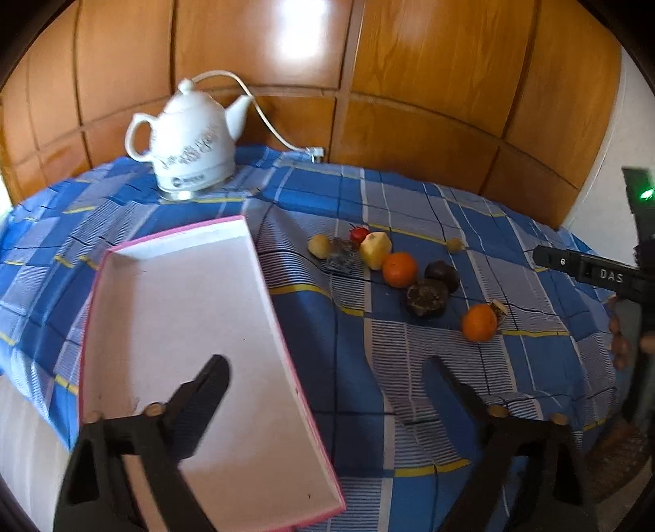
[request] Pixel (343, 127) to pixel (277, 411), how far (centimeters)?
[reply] ~51.7 centimeters.
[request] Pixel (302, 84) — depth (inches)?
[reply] ~14.9 inches.
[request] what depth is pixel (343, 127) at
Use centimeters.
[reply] ~45.3 centimeters.
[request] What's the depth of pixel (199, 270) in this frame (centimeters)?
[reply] ~24.9 centimeters.
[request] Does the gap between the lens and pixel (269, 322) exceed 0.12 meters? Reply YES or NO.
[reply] YES.
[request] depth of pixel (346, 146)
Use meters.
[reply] ~0.485 meters.
